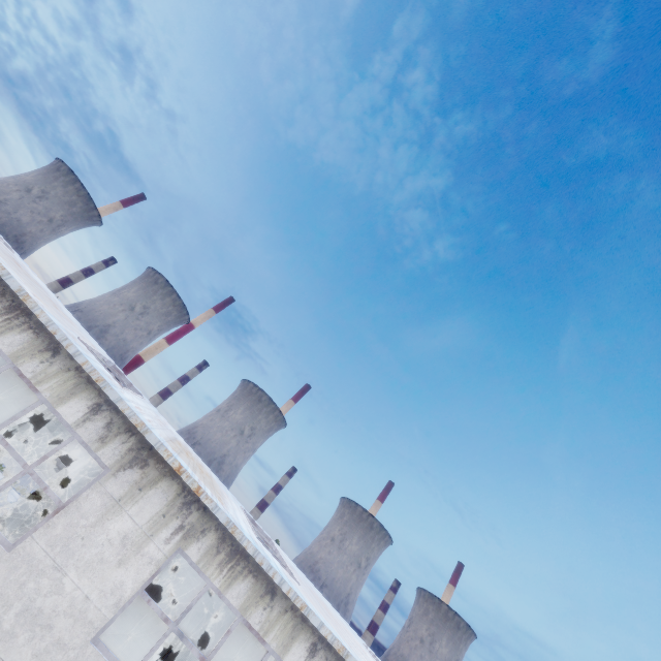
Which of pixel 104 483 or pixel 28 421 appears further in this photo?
pixel 28 421

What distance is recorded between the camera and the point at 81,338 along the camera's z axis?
34.7 feet

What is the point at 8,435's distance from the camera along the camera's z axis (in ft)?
62.6

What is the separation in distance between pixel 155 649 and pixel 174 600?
16705mm

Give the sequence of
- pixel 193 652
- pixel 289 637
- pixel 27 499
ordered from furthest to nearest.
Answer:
pixel 27 499
pixel 289 637
pixel 193 652

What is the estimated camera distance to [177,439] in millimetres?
12578

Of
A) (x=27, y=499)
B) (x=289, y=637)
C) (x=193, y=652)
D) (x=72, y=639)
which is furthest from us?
(x=27, y=499)

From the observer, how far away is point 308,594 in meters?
10.4

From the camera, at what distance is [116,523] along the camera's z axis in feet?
24.4

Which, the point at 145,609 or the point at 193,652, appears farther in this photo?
the point at 145,609

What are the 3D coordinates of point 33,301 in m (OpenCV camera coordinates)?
(-7.03, -0.70, 7.82)

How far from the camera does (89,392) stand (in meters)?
8.03

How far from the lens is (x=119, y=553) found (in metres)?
7.30

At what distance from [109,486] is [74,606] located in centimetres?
222

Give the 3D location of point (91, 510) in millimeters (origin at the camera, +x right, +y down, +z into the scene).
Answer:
(-5310, 4003, 7340)

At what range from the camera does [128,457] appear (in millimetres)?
7941

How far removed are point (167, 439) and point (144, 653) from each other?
715 inches

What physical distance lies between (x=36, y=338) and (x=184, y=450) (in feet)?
18.8

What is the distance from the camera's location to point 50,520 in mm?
7012

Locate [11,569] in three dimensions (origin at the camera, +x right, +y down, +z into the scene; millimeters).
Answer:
(-6315, 4739, 6551)

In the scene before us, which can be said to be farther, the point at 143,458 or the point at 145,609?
the point at 145,609

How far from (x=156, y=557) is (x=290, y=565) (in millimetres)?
7426

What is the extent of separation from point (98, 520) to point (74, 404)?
105 inches
